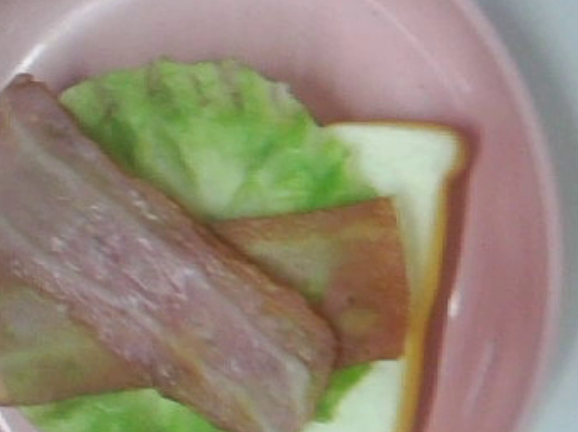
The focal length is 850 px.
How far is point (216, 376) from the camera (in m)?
0.224
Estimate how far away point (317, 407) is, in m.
0.225
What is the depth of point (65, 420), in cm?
23.8
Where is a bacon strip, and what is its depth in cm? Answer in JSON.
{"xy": [39, 205], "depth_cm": 22.6}
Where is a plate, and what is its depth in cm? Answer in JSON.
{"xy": [372, 36], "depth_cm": 23.3}
